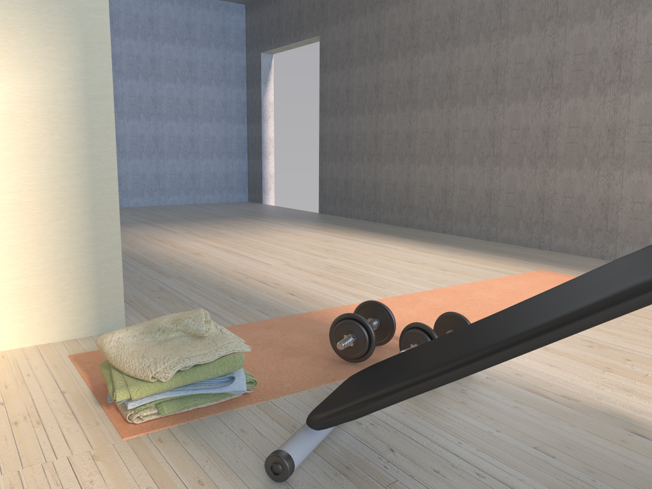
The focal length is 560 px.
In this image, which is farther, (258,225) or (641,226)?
(258,225)

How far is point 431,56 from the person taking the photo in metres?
5.11

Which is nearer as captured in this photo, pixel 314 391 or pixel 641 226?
pixel 314 391

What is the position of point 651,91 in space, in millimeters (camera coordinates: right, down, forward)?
(2063, -970, 3577)

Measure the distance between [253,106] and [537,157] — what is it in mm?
4730

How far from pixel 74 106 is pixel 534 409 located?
1877 millimetres

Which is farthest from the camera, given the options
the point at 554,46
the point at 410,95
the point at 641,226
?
the point at 410,95

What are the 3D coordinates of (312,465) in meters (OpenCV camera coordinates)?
(-0.03, 0.52, 1.33)

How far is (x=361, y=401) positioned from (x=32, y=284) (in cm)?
147

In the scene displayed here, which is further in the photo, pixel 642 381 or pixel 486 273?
pixel 486 273

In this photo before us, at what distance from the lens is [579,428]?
151cm

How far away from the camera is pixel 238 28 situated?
792 cm

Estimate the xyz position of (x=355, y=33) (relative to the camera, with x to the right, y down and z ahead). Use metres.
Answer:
(0.31, -2.23, 5.97)

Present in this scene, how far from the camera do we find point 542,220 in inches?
170

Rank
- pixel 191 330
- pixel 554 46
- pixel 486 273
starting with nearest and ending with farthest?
pixel 191 330 → pixel 486 273 → pixel 554 46

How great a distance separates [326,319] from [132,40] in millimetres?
6029

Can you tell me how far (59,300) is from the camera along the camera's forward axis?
84.7 inches

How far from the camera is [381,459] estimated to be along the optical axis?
1352 mm

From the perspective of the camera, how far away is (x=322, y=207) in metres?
6.76

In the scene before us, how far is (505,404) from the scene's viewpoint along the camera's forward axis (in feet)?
5.42

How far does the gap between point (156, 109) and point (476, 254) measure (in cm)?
506

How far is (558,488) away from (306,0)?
6458 millimetres

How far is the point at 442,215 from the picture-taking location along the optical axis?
516 centimetres
